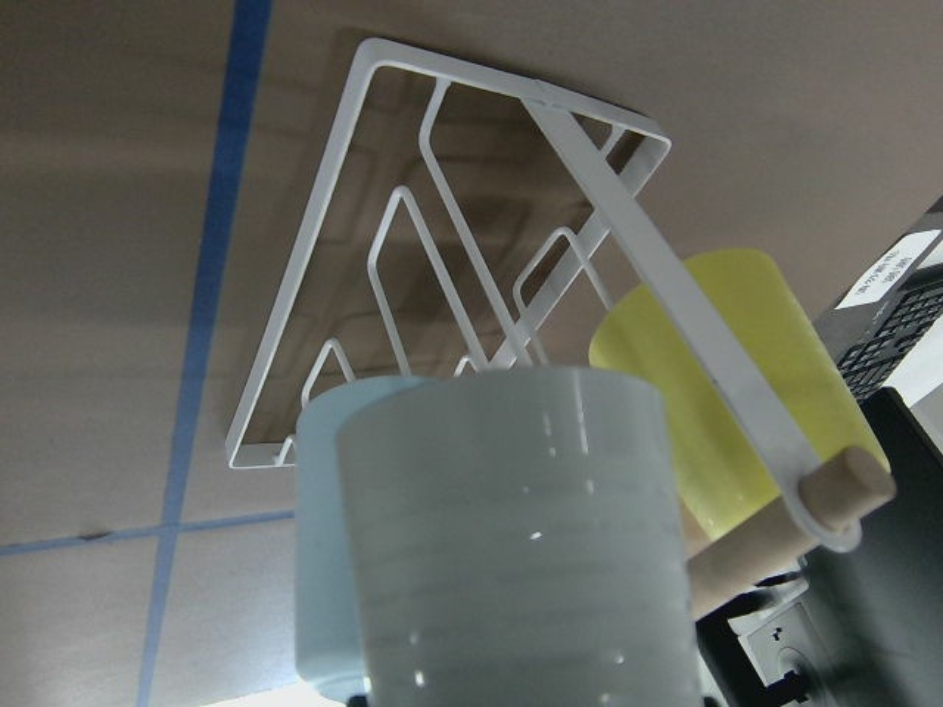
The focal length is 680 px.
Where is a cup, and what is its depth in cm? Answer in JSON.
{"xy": [512, 501], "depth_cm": 10.4}
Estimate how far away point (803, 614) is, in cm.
63.8
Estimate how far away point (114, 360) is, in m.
0.28
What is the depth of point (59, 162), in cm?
20.9
